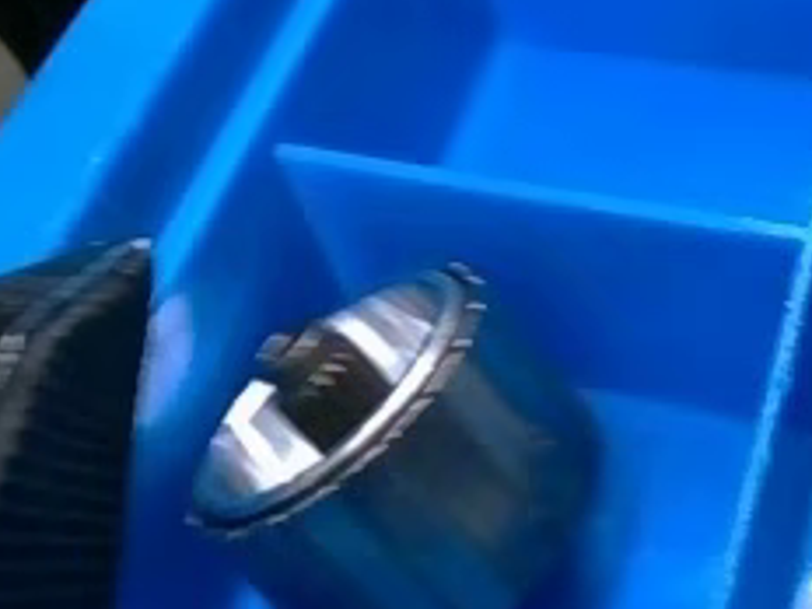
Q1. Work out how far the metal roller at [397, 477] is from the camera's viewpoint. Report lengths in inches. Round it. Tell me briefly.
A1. In camera coordinates, the metal roller at [397, 477] has a depth of 5 inches.

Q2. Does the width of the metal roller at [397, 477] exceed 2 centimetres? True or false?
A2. True.

